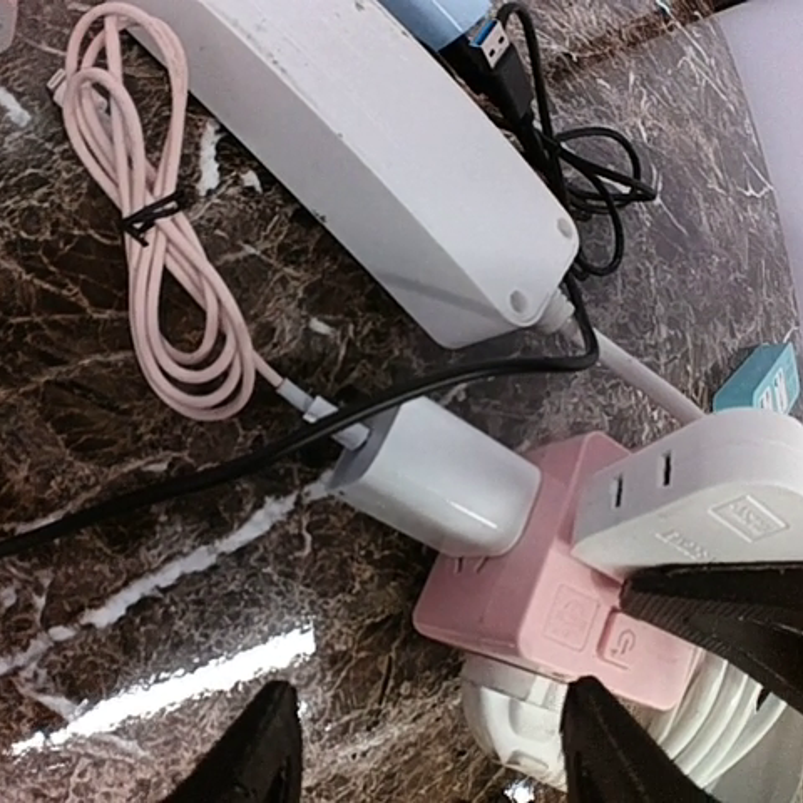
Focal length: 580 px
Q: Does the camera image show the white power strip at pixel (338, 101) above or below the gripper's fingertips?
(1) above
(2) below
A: (1)
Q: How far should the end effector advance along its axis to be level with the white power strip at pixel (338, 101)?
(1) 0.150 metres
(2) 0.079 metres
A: (2)
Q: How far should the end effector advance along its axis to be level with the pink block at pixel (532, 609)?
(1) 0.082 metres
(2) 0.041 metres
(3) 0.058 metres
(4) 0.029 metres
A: (4)
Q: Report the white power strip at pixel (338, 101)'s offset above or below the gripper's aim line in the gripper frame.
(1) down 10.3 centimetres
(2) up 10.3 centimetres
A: (2)
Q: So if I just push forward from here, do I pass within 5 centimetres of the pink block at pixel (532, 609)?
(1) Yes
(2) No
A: (1)
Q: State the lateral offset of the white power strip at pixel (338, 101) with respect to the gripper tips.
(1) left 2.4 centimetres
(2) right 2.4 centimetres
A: (1)
